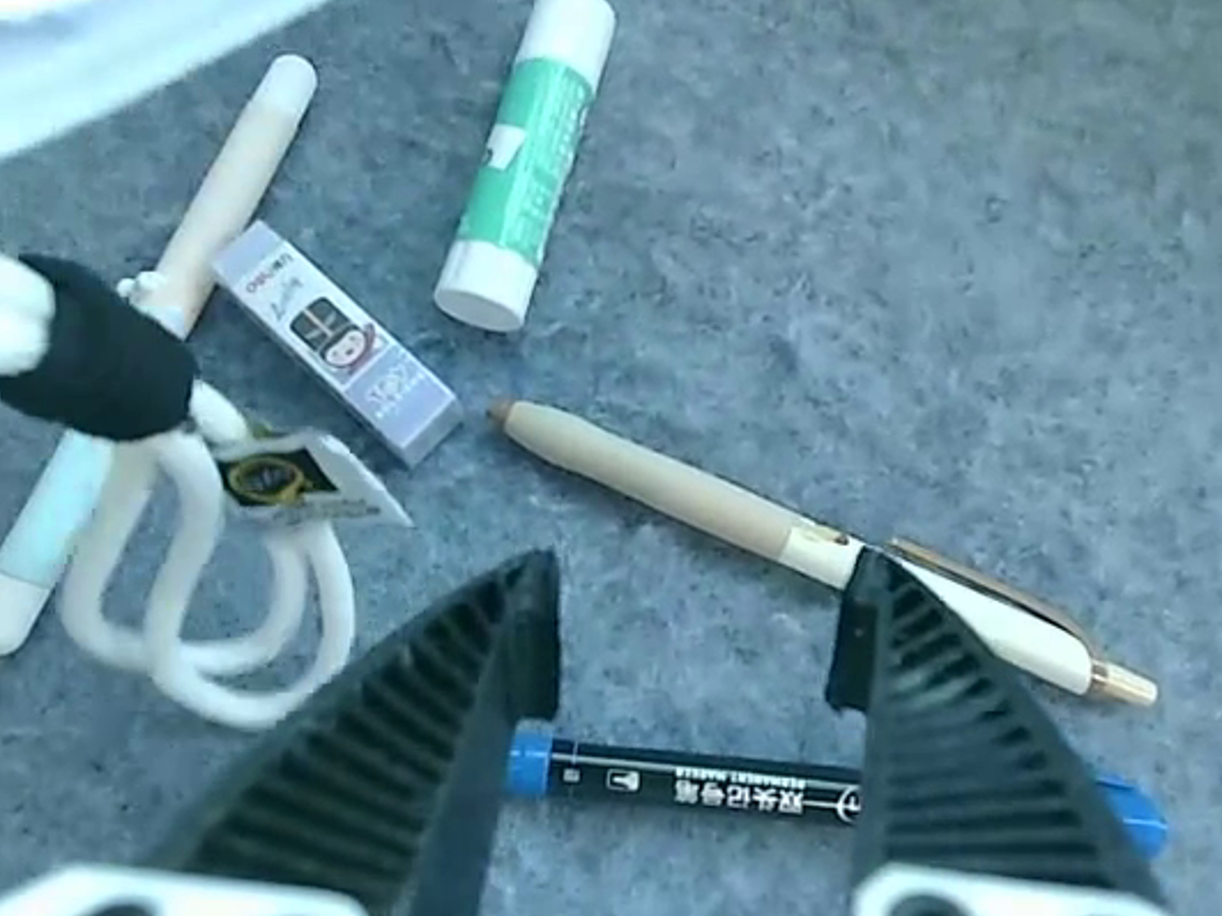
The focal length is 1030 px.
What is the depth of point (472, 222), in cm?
22.1
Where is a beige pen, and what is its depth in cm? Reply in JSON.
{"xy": [767, 514], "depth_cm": 21.1}
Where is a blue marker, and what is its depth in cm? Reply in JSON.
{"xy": [700, 788], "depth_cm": 19.3}
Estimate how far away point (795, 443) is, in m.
0.23
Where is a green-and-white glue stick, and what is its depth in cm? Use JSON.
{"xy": [528, 150], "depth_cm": 22.6}
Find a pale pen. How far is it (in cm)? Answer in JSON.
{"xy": [217, 208], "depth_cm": 22.9}
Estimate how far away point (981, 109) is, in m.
0.26
